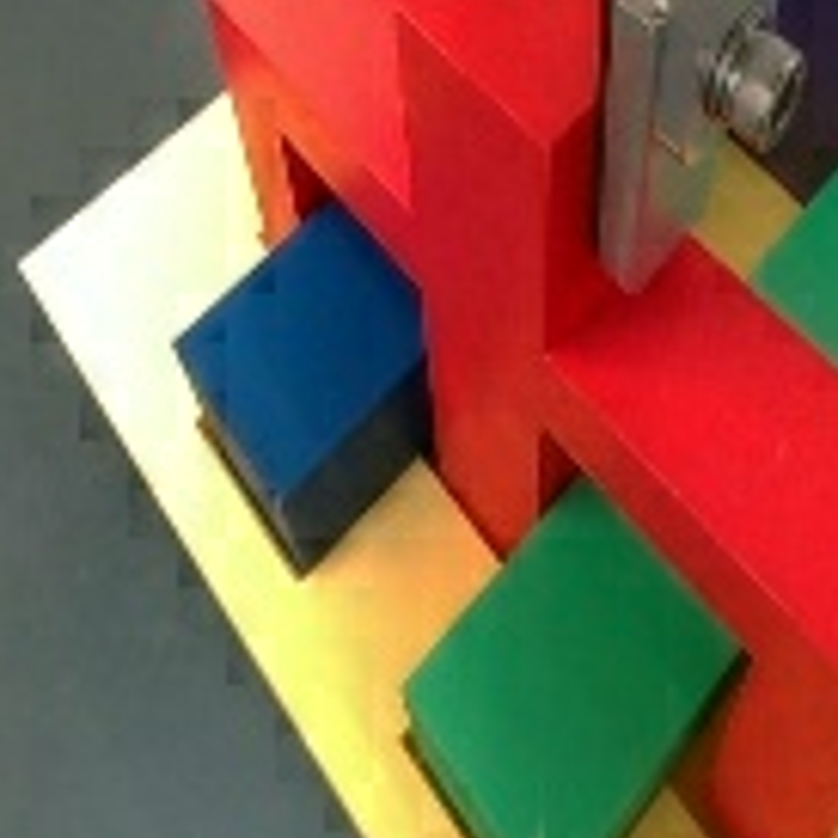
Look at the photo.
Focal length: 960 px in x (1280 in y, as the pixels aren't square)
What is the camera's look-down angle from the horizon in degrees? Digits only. 62
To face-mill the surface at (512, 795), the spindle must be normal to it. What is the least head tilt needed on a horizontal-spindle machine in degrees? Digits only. 90
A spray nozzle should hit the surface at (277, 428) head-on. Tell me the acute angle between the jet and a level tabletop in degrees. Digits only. 90
